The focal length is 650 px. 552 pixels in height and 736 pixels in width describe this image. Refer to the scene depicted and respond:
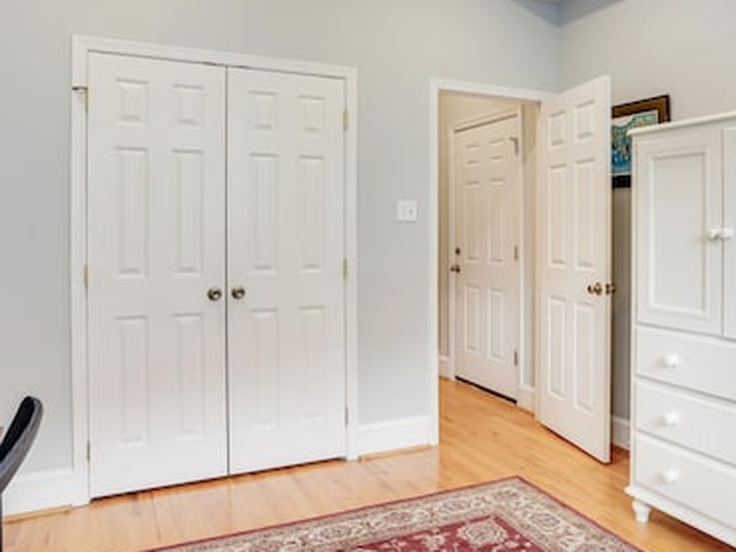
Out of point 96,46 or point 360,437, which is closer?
point 96,46

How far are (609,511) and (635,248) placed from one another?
119cm

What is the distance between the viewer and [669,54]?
10.4 feet

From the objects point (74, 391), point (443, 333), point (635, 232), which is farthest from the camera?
point (443, 333)

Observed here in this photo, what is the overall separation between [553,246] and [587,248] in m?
0.35

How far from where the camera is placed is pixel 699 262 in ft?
7.82

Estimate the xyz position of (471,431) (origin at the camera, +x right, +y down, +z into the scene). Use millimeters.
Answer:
(665, 971, 4078)

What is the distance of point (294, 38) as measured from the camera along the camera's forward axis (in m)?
3.43

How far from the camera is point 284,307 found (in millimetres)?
3510

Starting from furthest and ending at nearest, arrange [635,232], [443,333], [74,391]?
[443,333]
[74,391]
[635,232]

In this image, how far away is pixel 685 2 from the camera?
3045 mm

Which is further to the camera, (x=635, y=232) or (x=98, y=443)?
(x=98, y=443)

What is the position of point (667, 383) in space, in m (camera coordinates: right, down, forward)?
(1.23, 0.44, 2.55)

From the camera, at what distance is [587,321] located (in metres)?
3.50

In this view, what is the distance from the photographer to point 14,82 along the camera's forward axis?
3.01 metres

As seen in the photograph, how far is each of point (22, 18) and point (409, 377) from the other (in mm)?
2583

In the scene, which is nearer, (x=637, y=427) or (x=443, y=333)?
(x=637, y=427)

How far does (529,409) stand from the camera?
14.6 feet

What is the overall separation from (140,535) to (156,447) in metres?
0.51

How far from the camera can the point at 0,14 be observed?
297 centimetres

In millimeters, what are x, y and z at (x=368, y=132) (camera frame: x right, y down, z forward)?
(11, -805, 3602)

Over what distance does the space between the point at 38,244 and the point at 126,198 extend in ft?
1.34

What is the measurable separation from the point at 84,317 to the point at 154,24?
141 cm
